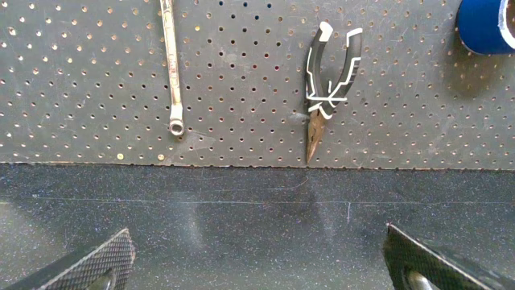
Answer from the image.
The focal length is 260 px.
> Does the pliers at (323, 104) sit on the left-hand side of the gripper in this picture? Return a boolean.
false
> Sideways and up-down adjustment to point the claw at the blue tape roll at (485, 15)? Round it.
23 centimeters right / 7 centimeters up
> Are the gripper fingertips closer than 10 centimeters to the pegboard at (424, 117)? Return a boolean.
false
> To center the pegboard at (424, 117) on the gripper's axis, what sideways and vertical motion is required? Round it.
21 centimeters right / 4 centimeters down
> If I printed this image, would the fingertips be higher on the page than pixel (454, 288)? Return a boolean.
true
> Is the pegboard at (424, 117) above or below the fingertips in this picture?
above
